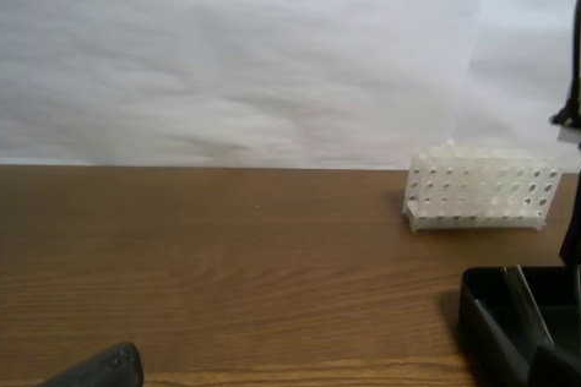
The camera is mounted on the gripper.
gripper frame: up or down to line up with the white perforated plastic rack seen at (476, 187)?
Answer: Down
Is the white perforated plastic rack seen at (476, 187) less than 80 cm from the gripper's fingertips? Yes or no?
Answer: Yes
